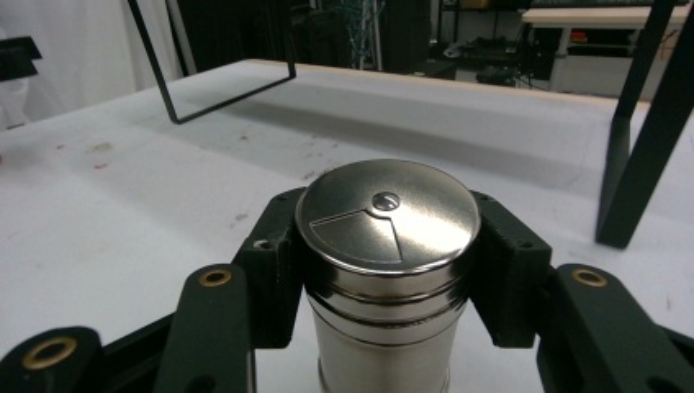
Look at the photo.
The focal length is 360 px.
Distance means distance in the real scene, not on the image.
The spot at (x=221, y=43) and the spot at (x=87, y=215) sit about 1.950 meters from each other.
The lid at (x=388, y=215) and the steel shaker at (x=385, y=262) sit about 0.015 meters from each other.
The spot at (x=398, y=48) and the spot at (x=439, y=248) sit about 2.521 meters from each other.
